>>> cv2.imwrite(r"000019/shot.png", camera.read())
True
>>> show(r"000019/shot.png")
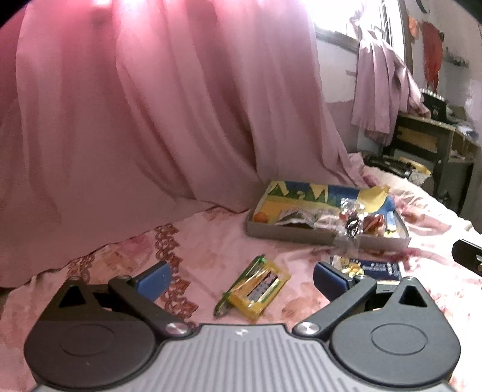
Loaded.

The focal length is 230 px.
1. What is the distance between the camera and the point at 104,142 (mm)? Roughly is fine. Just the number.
442
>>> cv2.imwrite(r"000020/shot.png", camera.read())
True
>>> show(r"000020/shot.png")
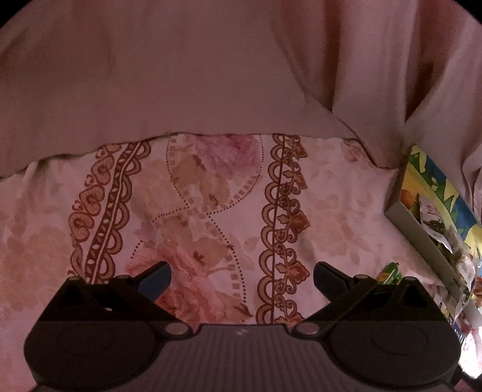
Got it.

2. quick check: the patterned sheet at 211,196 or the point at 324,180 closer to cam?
patterned sheet at 211,196
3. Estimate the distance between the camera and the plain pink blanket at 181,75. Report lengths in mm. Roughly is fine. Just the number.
241
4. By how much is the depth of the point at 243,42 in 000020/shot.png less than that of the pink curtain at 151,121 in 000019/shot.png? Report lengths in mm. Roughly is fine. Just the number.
190
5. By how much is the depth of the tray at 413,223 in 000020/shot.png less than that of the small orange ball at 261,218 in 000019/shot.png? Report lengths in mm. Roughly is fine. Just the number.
240
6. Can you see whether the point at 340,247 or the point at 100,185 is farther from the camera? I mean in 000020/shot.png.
point at 340,247
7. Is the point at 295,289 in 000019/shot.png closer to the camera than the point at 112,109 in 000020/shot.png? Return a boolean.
False
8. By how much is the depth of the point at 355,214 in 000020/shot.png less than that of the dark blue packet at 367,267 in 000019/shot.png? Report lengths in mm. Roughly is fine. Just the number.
105
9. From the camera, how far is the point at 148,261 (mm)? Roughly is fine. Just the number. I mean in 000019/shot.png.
369
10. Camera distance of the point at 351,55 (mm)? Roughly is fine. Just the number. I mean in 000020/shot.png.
238
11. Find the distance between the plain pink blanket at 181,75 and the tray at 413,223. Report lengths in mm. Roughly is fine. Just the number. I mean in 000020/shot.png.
369
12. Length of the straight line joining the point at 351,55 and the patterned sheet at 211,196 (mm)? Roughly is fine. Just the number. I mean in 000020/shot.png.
283
